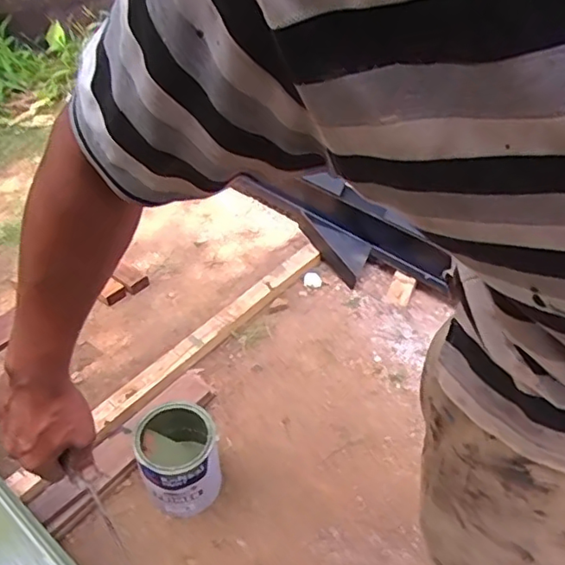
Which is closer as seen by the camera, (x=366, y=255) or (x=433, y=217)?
(x=433, y=217)

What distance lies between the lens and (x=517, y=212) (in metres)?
0.26

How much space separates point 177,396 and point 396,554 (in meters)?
0.62

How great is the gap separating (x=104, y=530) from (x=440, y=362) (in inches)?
38.76

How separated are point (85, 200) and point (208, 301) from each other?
1.31m

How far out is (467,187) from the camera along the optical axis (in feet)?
0.83

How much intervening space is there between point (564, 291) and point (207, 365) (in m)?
1.33

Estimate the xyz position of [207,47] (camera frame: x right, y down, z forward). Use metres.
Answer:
(-0.032, -0.102, 0.257)

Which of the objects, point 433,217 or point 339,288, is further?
point 339,288

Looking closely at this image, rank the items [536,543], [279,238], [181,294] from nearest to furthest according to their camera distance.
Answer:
1. [536,543]
2. [181,294]
3. [279,238]

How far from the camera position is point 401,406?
144.2 cm

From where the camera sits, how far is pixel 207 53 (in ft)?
0.85

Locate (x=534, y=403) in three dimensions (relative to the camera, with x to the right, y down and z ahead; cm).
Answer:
(19.4, 9.3, 45.6)

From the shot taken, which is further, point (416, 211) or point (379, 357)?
point (379, 357)

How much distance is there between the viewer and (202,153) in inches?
12.37

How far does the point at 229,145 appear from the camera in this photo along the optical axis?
0.30m

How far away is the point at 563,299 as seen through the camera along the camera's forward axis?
1.000 ft

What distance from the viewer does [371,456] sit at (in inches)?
52.95

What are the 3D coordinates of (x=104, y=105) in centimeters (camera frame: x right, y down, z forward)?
(-10.0, -9.9, 33.2)

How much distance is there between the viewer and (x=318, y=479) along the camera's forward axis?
1316mm

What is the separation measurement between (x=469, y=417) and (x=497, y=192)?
30.9 centimetres

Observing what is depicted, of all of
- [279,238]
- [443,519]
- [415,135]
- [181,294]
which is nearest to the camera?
[415,135]

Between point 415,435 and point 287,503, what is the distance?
13.29 inches
